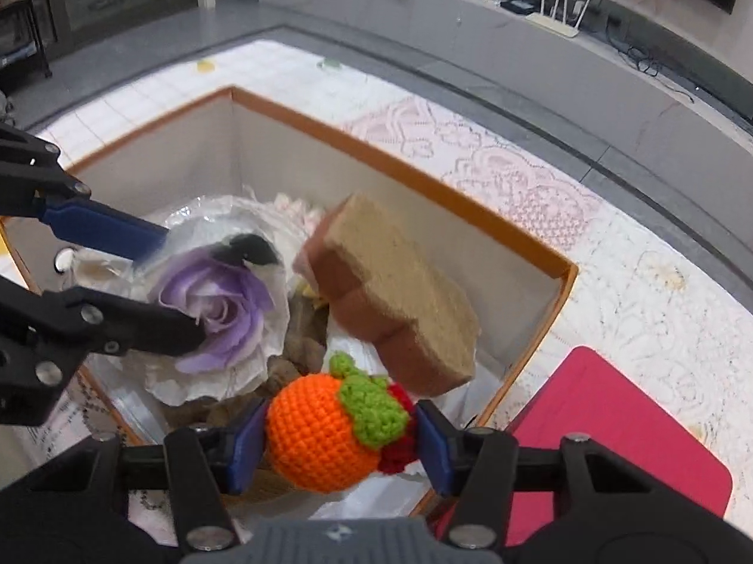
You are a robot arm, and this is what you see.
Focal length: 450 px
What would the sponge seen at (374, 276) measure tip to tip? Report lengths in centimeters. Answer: 11.0 cm
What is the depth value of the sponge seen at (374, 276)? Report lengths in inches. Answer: 8.1 in
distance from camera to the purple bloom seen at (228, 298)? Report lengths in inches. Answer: 6.8 in
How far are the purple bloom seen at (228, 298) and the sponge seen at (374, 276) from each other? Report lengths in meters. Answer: 0.069 m
